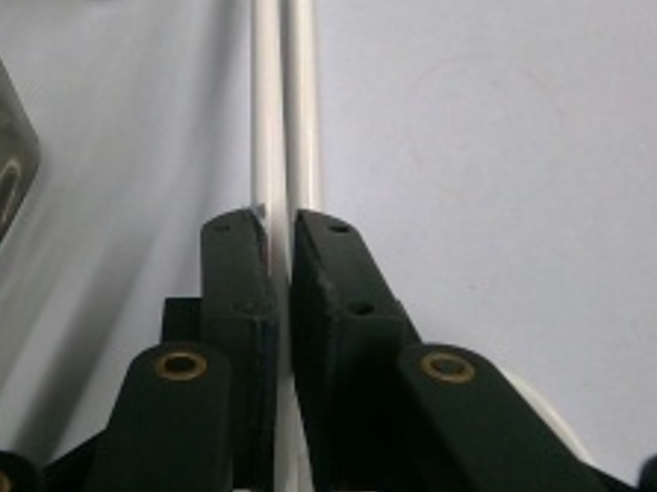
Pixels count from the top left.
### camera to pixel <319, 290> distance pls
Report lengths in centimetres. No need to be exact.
8 centimetres

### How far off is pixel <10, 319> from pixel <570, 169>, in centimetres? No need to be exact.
13 centimetres

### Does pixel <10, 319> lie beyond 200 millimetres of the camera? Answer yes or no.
no

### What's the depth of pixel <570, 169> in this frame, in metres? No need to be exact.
0.16 metres

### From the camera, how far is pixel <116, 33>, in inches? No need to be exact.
6 inches

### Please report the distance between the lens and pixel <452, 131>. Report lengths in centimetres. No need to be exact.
16 centimetres

